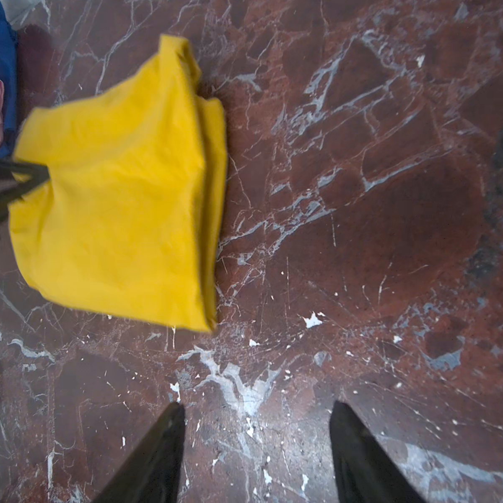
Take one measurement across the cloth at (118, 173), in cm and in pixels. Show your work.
True size ≈ 20.3 cm
Edge pixels: (109, 313), (125, 81)
Apparent size = √((125 − 109)² + (313 − 81)²) = 233 px
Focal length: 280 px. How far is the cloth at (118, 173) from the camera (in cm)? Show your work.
Distance = focal length × true size / apparent size = 280 × 20.3 / 233 = 24.4 cm
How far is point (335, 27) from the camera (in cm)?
20.0
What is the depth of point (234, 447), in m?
0.217
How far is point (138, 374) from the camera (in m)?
0.272
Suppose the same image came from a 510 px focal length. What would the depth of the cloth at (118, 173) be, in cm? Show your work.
Distance = focal length × true size / apparent size = 510 × 20.3 / 233 = 44.4 cm
